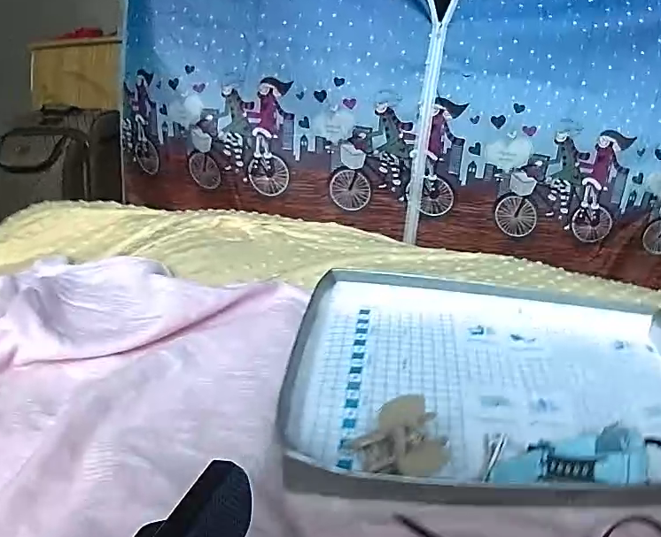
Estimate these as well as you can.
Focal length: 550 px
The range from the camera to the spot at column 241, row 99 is 117.9 centimetres.
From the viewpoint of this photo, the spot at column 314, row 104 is 114.4 centimetres away.
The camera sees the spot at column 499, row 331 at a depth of 49.3 centimetres.
